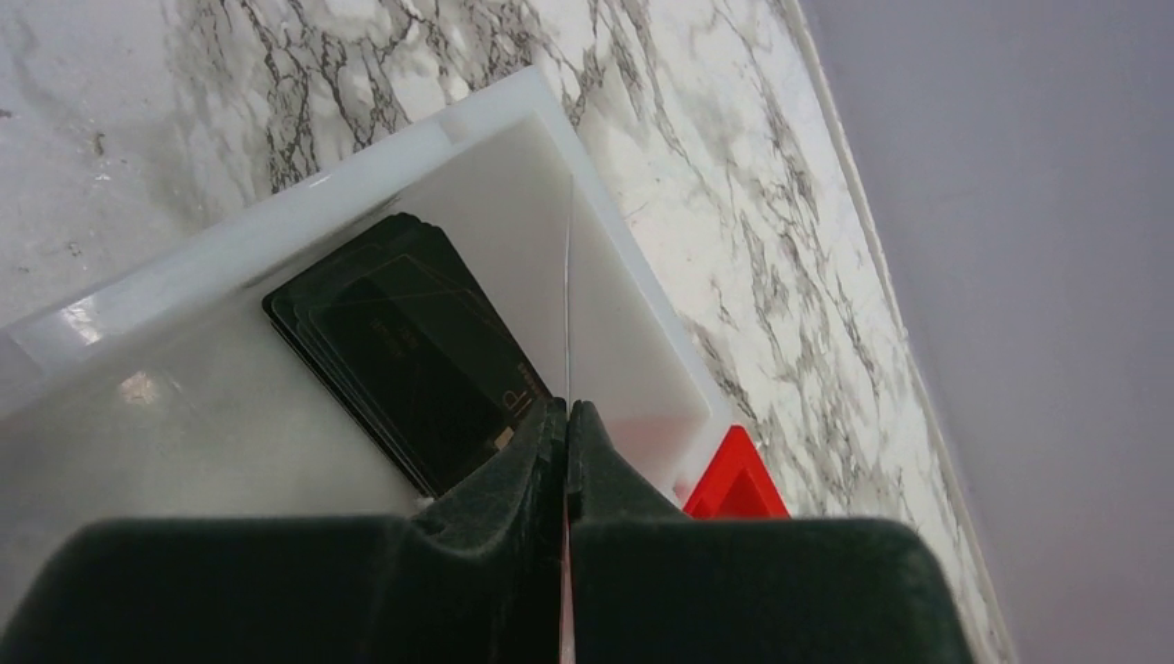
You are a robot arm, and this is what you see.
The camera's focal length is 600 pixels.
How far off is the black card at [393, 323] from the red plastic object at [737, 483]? 117 mm
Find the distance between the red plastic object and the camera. 188 mm
